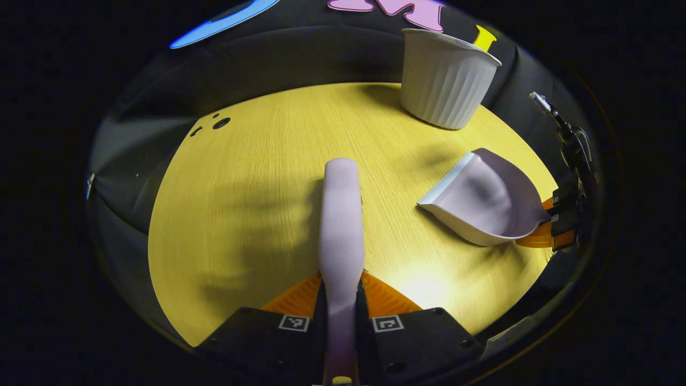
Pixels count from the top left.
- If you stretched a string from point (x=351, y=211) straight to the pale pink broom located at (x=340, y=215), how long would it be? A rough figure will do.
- 1 centimeter
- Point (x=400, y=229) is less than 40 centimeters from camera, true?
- Yes
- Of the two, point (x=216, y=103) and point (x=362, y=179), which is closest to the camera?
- Point (x=362, y=179)
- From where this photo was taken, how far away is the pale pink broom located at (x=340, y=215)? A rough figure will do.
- 13 centimeters
